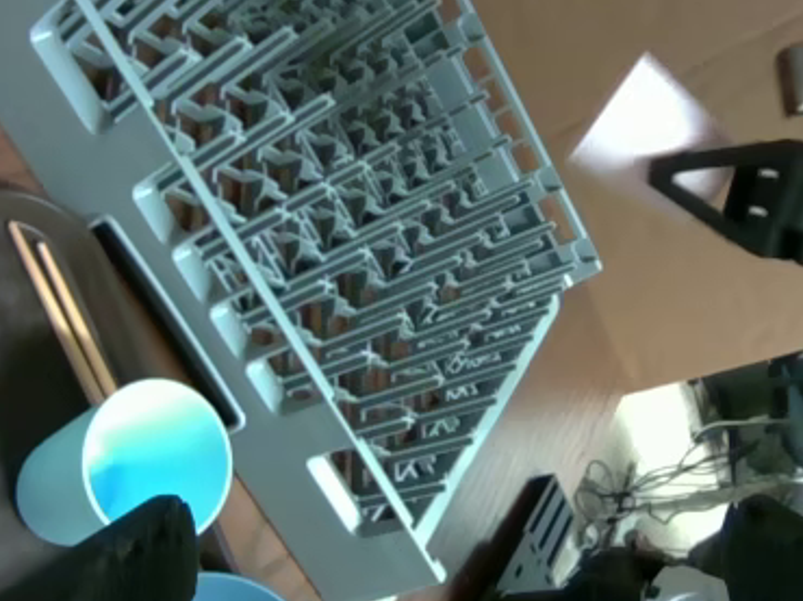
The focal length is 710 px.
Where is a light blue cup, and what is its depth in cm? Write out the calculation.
Location: (139, 448)
Edge pixels: (22, 469), (229, 451)
Size in the image = sqrt((229 - 22)**2 + (469 - 451)**2) = 208 px
Actual size ~ 9.8 cm
Depth = focal length * actual size / size in the image = 710 * 9.8 / 208 = 33.5 cm
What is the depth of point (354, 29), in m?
0.691
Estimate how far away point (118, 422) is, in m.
0.350
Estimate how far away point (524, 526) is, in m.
0.712
